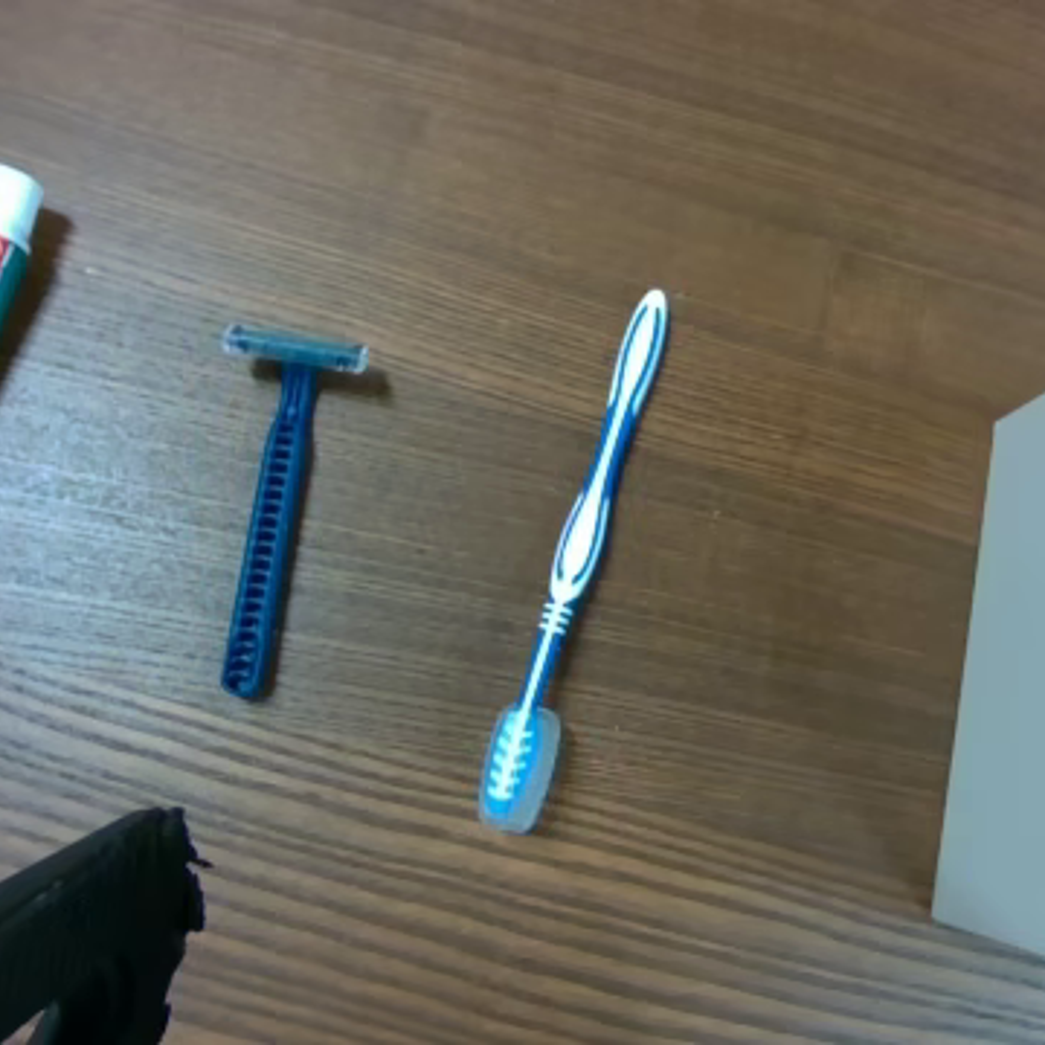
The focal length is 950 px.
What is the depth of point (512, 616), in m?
0.305
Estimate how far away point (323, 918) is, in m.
0.273
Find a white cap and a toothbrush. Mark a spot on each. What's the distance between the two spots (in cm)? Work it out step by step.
White cap: at (4, 198), depth ≈ 28.1 cm
Toothbrush: at (526, 730), depth ≈ 27.7 cm
Gap across the image ≈ 22.4 cm
Depth gap = 28.1 - 27.7 = 0.4 cm
Total distance = √(gap across the image² + depth gap²) = √(22.4² + 0.4²) = 22.4 cm
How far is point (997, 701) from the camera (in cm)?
30.7
